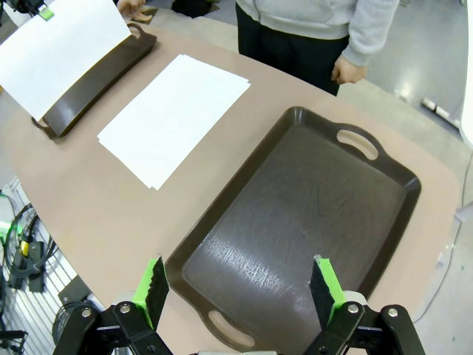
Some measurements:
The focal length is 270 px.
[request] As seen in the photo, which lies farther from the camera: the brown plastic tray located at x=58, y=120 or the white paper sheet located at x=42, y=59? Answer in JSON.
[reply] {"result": "brown plastic tray"}
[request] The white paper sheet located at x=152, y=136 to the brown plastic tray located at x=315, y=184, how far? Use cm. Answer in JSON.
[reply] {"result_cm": 33.5}
